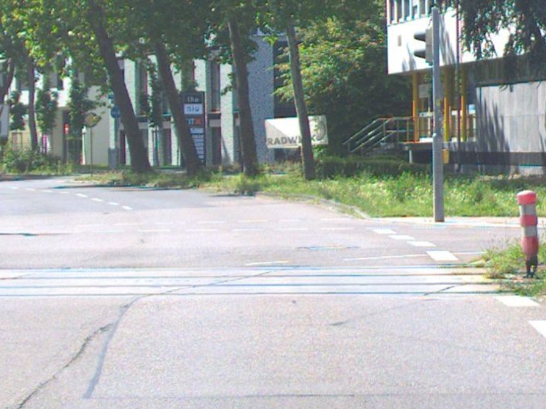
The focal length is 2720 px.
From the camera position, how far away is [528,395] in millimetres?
14913

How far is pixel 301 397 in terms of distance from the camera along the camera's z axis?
14.8 m

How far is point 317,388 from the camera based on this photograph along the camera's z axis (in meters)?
15.2

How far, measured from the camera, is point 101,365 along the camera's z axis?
16.8 metres
